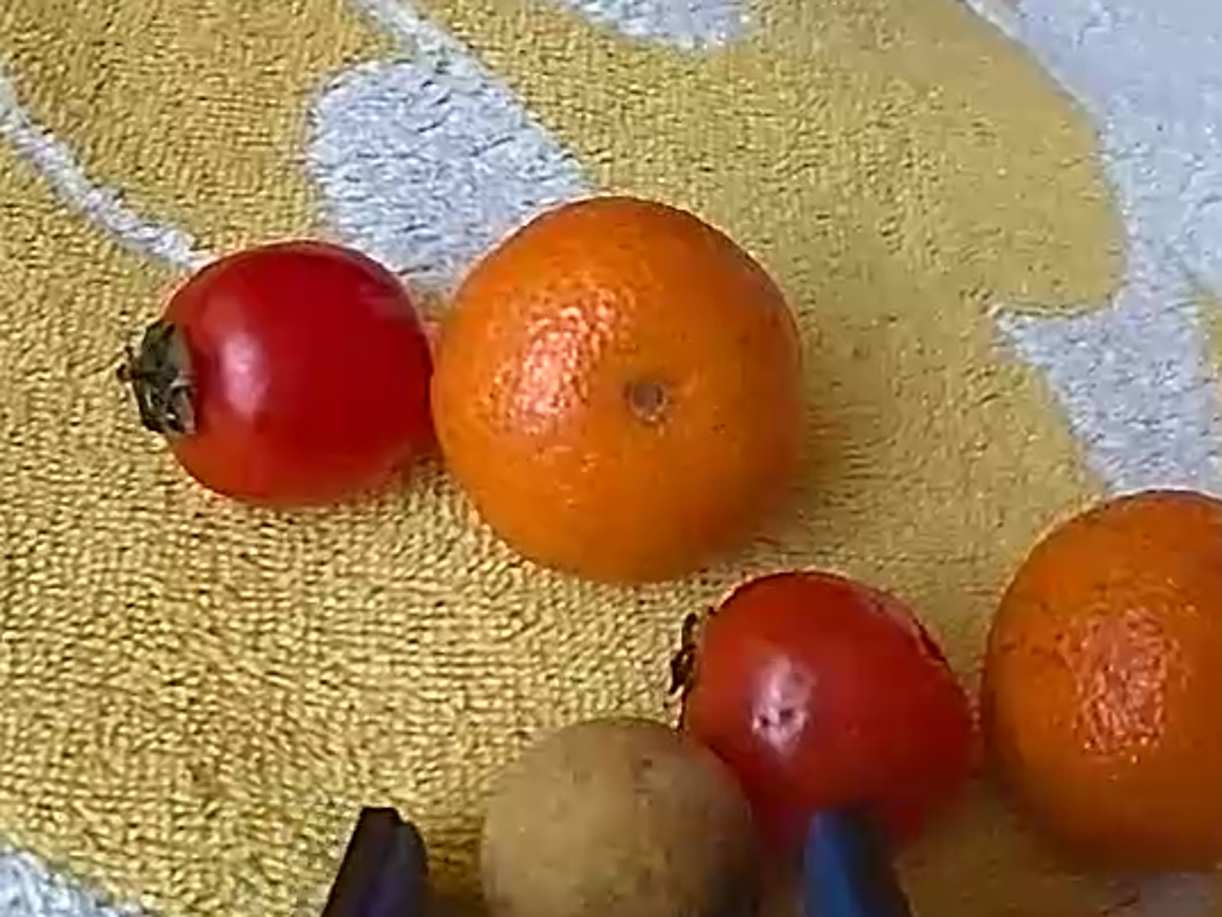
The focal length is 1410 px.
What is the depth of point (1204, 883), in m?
0.149
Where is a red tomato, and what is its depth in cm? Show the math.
Location: (279, 377)
Edge pixels: (146, 423), (425, 330)
Span in pixels = √((425 - 146)² + (423 - 330)²) = 294 px
Actual span ≈ 3.1 cm
Depth = focal length · actual span / span in pixels = 1410 · 3.1 / 294 = 14.9 cm
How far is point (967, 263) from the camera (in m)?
0.206
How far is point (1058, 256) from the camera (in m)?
0.212
